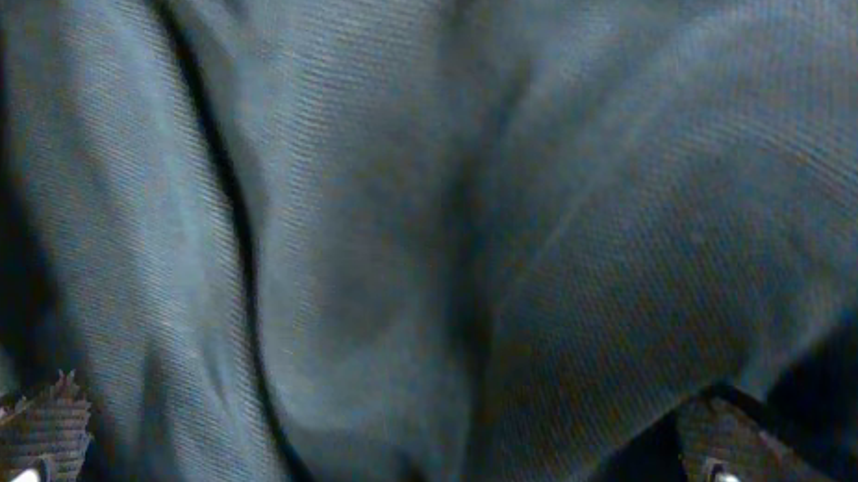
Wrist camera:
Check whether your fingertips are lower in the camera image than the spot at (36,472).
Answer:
no
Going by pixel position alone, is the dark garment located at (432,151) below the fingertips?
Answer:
no
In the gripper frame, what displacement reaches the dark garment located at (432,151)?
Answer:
right by 8 mm, up by 37 mm, forward by 13 mm
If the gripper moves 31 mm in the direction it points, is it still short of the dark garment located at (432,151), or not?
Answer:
no
